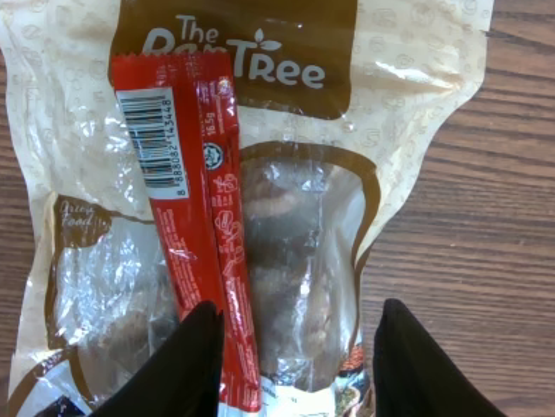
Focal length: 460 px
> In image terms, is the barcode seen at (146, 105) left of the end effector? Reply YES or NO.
YES
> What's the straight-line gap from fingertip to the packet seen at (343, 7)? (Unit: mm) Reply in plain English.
The packet seen at (343, 7) lies roughly 95 mm from the fingertips.
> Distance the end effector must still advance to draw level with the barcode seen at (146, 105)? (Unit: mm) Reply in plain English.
Projected onto the approach axis, the distance from the fingertips to the barcode seen at (146, 105) comes to 52 mm.
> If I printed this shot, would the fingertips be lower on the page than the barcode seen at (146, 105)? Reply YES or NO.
YES.
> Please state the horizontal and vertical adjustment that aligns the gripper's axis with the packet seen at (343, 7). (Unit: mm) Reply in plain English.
In gripper coordinates, pointing the fingers straight at the packet seen at (343, 7) calls for a shift of 16 mm to the right and 53 mm up.
